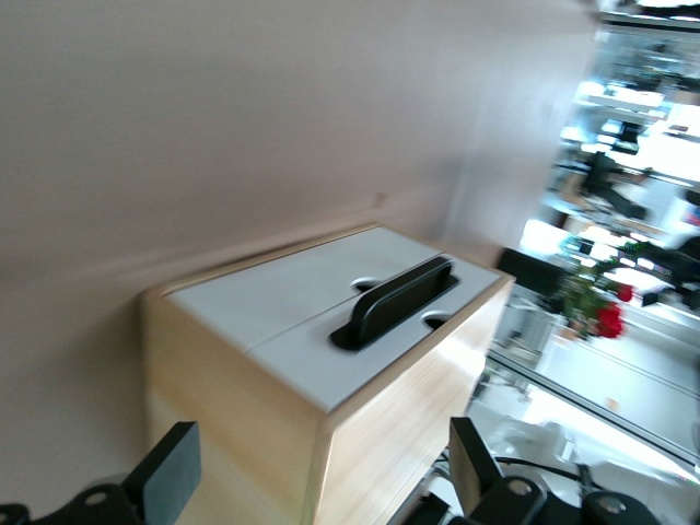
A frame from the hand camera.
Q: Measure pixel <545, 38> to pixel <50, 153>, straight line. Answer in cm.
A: 97 centimeters.
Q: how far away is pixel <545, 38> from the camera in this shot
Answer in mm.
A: 897 millimeters.
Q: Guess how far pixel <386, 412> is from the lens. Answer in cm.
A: 32 centimeters.
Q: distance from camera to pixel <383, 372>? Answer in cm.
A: 32 centimeters.
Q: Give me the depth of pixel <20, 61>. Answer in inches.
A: 9 inches.
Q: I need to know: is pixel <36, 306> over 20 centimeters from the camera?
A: Yep.
